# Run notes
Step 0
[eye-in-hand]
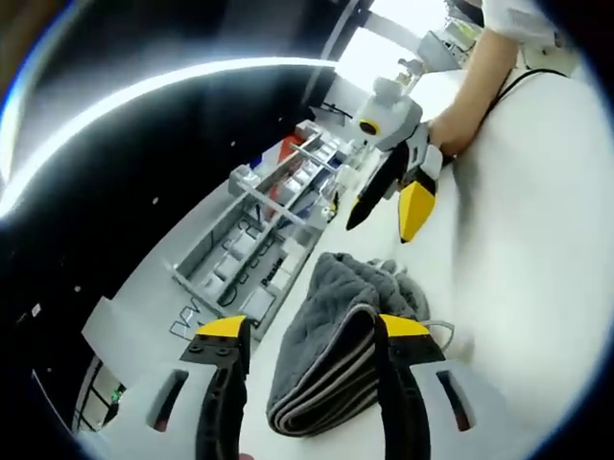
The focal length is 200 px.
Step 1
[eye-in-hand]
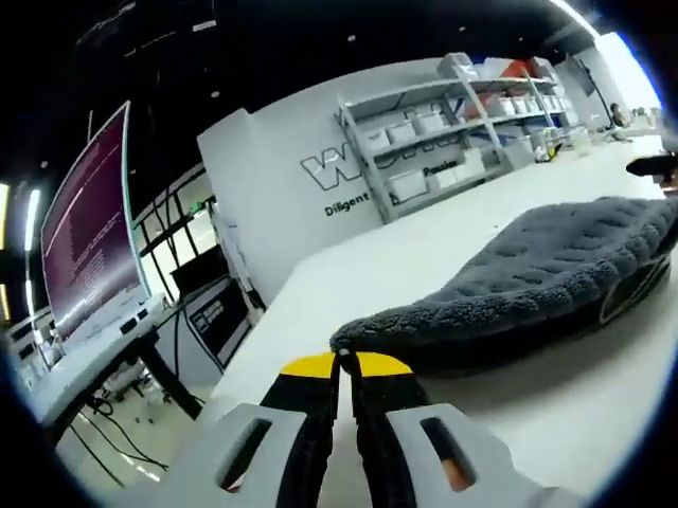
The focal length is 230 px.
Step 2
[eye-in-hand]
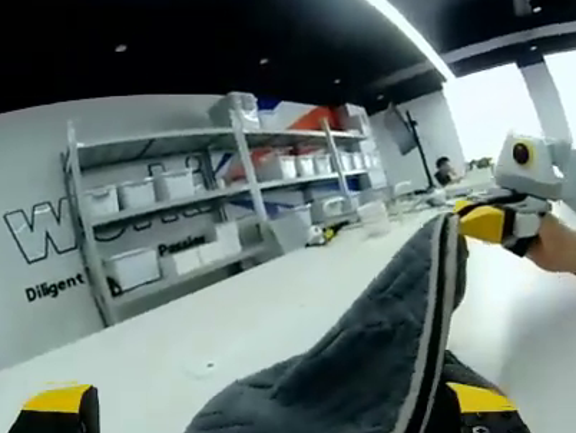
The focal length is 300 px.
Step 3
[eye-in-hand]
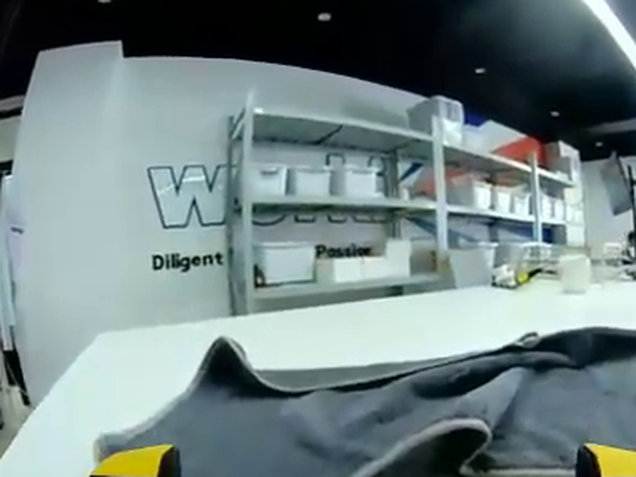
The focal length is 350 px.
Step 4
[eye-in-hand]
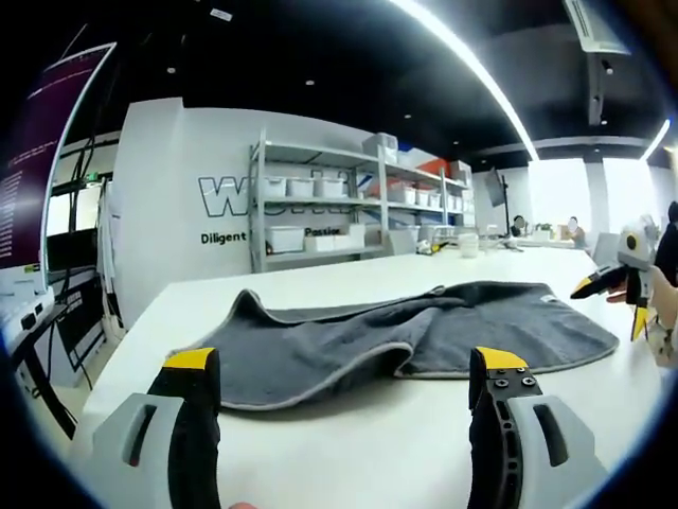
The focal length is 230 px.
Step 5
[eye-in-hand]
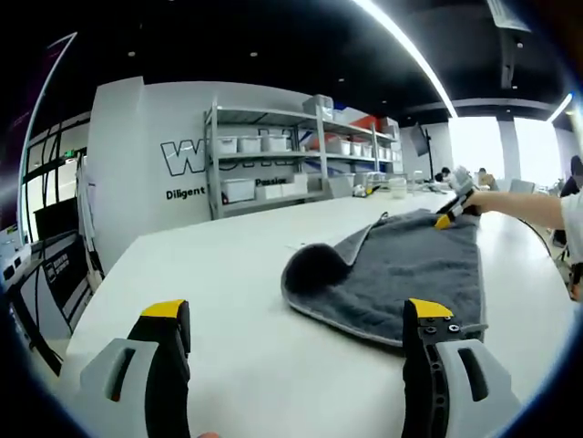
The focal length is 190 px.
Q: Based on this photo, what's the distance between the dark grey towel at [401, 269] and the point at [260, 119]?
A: Approximately 2.67 m.
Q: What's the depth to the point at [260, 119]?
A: Approximately 2.41 m.
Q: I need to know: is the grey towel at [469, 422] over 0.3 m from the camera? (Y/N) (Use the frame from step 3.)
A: N.
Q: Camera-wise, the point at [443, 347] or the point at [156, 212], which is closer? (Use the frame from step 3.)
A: It's the point at [443, 347].
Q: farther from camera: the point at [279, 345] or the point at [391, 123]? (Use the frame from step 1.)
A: I think the point at [391, 123].
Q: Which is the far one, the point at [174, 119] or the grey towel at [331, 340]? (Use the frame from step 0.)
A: I'd go with the point at [174, 119].
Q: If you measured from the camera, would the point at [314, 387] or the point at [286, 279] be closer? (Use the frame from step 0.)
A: It's the point at [314, 387].
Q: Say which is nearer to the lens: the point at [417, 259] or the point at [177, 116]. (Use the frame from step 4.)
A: The point at [417, 259] sits closer.
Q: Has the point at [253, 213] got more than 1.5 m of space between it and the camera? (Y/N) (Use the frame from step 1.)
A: Y.
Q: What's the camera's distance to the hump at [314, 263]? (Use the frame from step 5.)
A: Close to 0.25 m.
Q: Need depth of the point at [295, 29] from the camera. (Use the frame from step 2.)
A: The point at [295, 29] sits about 2.73 m away.
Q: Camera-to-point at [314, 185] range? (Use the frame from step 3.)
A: The camera is 2.41 m from the point at [314, 185].
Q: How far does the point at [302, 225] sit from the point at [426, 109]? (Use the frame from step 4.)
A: That's roughly 2.46 m.
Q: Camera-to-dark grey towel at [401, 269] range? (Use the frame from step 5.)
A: That's 0.25 m.
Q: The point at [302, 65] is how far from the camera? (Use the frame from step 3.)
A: That's 2.92 m.
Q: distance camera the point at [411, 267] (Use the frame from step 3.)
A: Roughly 2.87 m from the viewpoint.
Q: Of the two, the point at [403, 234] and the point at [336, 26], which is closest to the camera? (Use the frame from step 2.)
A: The point at [403, 234] is closest.
